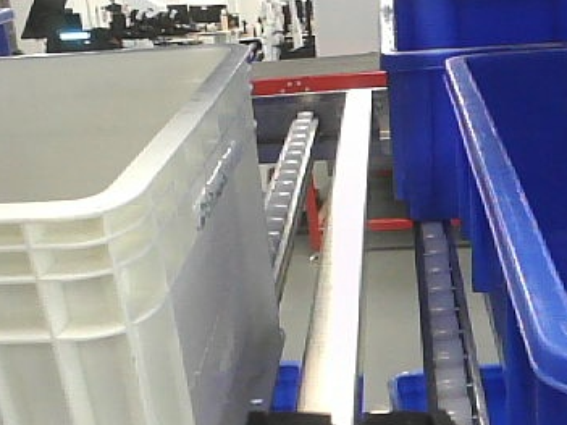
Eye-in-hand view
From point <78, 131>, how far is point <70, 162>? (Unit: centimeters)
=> It's about 2.3 centimeters.
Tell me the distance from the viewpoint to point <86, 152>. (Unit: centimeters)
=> Roughly 57.6 centimeters.
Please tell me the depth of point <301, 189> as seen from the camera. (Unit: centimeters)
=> The camera is 97.0 centimeters from point <301, 189>.
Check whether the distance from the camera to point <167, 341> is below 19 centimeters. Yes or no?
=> No.
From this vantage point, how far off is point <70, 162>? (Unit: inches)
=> Depth: 22.8 inches.
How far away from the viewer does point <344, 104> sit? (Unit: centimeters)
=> 120.1 centimeters from the camera.
